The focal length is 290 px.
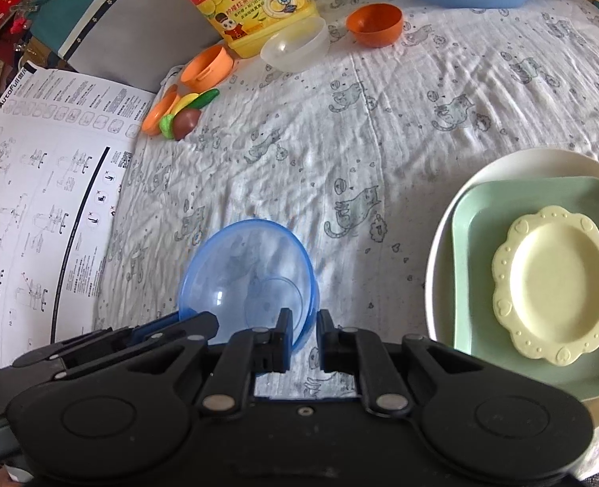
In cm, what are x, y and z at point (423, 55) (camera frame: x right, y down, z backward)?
(12.8, -19.7, -24.3)

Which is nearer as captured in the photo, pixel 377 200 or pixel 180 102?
pixel 377 200

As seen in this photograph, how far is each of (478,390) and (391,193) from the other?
17.6cm

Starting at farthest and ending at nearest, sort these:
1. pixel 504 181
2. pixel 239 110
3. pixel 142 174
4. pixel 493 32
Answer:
1. pixel 142 174
2. pixel 239 110
3. pixel 493 32
4. pixel 504 181

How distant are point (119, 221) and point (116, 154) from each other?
0.204 meters

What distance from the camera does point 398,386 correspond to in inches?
2.38

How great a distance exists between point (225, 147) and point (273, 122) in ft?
0.223

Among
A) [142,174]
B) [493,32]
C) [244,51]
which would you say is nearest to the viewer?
[493,32]

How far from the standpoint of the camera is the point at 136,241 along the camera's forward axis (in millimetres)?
366

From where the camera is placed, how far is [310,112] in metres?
0.283

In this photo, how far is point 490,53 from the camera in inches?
8.04

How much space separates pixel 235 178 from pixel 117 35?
56.6cm

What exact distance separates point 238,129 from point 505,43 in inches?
12.84

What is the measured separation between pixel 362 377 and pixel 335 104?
270mm

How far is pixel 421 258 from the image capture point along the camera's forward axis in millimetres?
186

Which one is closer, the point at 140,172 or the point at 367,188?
the point at 367,188

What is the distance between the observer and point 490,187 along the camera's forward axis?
159 millimetres

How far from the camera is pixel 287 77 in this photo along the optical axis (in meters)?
0.323

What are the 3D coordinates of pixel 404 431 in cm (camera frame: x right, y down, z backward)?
(2.0, 3.7, -4.6)

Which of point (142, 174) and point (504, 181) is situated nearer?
point (504, 181)

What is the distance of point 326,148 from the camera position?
257 mm

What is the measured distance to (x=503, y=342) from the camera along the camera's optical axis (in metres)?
0.135

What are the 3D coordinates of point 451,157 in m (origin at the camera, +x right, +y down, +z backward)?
(0.116, -0.066, -0.197)
